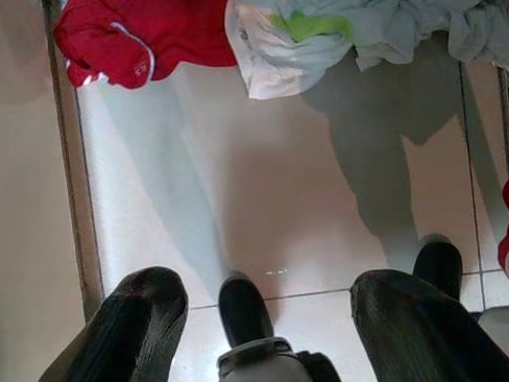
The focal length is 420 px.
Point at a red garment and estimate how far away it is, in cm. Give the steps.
Location: (131, 39)
Endpoints: (56, 40), (226, 40)
Apparent span = 226 - 56 = 170 px
Real span: about 21.5 cm
Depth = focal length * real span / apparent span = 420 * 21.5 / 170 = 53.1 cm
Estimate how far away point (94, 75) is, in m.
0.56
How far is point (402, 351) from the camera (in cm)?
7.9
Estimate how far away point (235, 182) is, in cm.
61.2
